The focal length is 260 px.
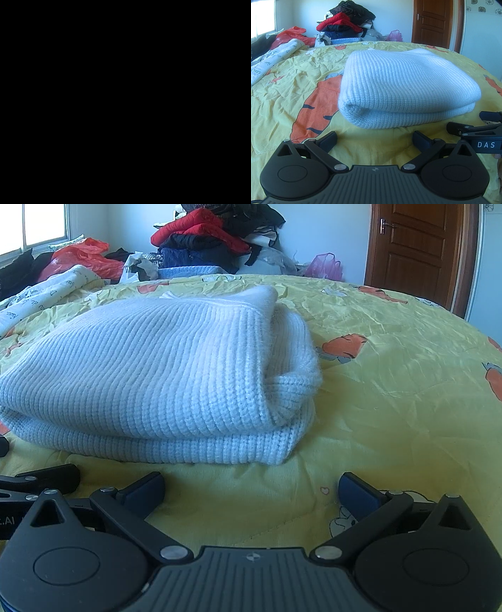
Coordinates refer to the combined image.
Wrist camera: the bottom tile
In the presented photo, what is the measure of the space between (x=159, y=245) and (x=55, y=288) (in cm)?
141.3

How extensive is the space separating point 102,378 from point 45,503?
8.9 centimetres

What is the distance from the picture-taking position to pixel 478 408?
193 mm

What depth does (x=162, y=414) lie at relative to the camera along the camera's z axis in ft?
0.41

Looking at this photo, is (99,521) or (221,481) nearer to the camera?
(99,521)

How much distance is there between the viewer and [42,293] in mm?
496

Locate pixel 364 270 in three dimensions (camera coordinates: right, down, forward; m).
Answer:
(0.991, -1.214, 1.919)

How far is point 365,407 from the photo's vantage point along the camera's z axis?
19.4cm

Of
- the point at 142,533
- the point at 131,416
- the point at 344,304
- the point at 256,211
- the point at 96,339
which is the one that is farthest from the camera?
the point at 256,211

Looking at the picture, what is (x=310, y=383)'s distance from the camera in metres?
0.14

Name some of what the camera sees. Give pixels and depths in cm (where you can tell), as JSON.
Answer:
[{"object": "printed white cloth", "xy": [25, 309]}, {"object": "bedspread", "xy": [413, 390], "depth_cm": 21.5}]

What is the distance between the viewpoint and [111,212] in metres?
1.98

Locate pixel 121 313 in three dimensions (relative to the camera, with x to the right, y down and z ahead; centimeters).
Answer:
(-10.4, -7.7, 18.4)

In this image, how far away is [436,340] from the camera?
0.34 m

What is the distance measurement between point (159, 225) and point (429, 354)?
2.26 metres

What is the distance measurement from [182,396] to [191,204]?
2061mm

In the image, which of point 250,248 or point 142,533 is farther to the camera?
point 250,248

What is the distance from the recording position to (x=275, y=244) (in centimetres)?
192.9
